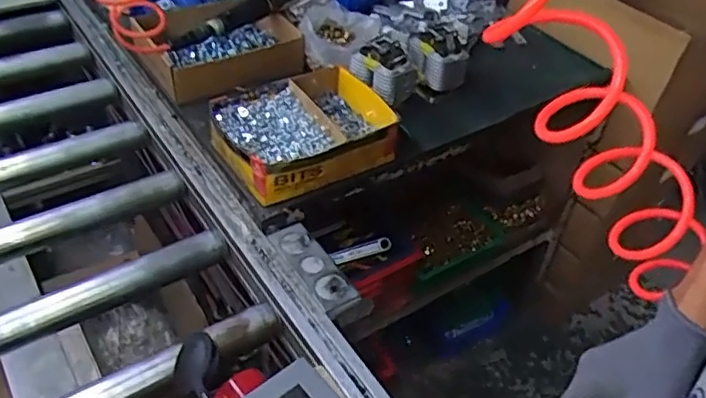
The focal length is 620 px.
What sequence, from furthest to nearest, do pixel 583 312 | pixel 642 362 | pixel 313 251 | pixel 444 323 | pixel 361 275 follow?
pixel 583 312 → pixel 444 323 → pixel 361 275 → pixel 313 251 → pixel 642 362

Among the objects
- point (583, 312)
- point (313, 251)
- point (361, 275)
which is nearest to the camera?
point (313, 251)

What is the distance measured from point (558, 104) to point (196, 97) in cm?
66.0

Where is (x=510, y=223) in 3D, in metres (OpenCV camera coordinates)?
(0.349, 0.054, 1.378)

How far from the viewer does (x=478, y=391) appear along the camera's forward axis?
1484 mm

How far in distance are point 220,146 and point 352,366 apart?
15.63 inches

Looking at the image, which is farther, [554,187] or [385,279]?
[554,187]

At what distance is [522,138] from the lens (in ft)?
4.461

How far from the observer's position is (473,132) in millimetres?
1027

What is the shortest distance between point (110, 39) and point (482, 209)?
0.845 m

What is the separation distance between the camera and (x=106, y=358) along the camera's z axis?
4.029ft

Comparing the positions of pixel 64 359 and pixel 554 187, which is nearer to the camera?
pixel 64 359

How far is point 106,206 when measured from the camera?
88.8 cm

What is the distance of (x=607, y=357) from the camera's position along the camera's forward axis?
0.527 metres

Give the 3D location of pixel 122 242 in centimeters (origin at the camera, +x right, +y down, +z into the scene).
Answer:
(-52.6, 9.9, 141.9)

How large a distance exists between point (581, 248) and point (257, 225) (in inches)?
38.00

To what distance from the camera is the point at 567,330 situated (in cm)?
167.2

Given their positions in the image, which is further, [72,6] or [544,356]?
[544,356]

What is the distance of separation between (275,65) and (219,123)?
0.730 feet

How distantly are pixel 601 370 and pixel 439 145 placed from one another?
52.5 cm

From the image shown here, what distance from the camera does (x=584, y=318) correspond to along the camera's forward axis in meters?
1.690

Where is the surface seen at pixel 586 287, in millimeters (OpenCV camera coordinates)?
(619, 234, 1648)

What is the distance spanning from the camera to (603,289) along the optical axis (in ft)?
5.543
